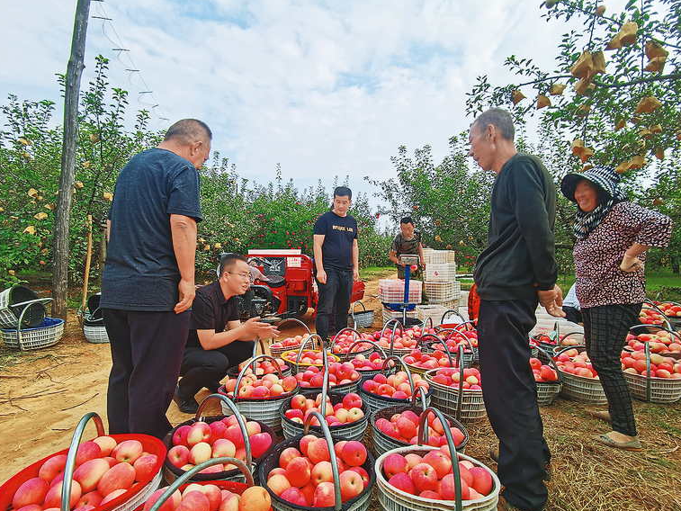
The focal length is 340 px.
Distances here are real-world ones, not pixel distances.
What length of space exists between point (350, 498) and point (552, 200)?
1.99 metres

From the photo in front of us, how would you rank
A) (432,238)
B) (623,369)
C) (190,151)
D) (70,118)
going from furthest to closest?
(432,238)
(70,118)
(623,369)
(190,151)

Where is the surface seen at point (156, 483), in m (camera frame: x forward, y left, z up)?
(1.61, 0.88, -1.09)

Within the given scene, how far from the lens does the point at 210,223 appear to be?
11294 mm

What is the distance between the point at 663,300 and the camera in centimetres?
817

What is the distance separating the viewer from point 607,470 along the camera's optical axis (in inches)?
91.0

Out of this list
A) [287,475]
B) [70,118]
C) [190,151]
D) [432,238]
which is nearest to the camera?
[287,475]

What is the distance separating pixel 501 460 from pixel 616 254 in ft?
6.15

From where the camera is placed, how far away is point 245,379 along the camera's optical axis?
9.53 feet

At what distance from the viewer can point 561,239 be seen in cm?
738

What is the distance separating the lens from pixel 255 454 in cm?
202

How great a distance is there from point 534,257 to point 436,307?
5085mm

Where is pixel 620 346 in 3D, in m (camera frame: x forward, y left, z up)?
(2.55, -2.11, -0.69)

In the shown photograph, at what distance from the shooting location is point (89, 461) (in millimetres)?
1534

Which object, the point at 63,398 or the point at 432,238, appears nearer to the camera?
the point at 63,398

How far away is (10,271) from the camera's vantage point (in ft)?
19.2

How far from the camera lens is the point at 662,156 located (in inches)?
166

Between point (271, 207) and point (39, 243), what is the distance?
8.18m

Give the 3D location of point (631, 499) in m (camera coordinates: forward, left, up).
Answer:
(2.06, -1.79, -1.50)

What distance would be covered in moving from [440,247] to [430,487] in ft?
33.3

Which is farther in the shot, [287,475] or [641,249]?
[641,249]

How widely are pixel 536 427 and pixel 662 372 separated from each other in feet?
8.46
